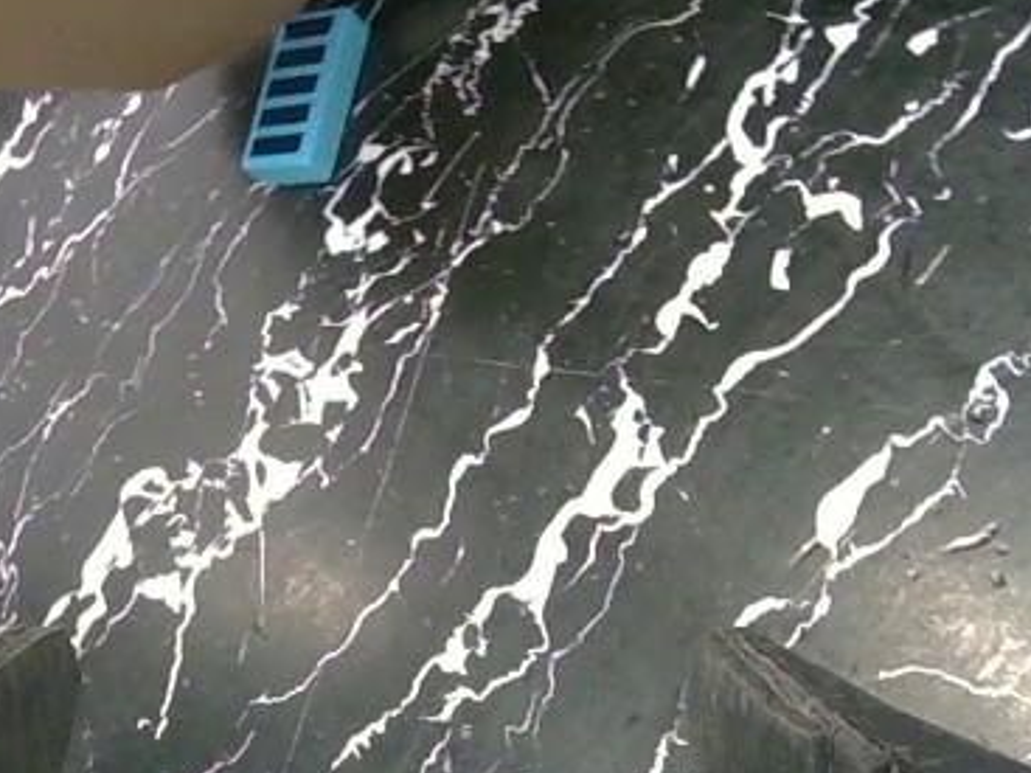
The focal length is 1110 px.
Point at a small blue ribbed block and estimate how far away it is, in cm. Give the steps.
Location: (313, 66)
Opposite edges: (283, 183), (331, 9)
Span in pixels = sqrt((331 - 283)^2 + (183 - 9)^2) = 180 px
True span ≈ 6.2 cm
Distance = focal length * true span / span in pixels = 1110 * 6.2 / 180 = 38.2 cm
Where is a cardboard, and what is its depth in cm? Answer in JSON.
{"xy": [46, 1], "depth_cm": 27.5}
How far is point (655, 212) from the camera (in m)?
0.305
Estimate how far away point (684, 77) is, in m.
0.312
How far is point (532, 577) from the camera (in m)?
0.297
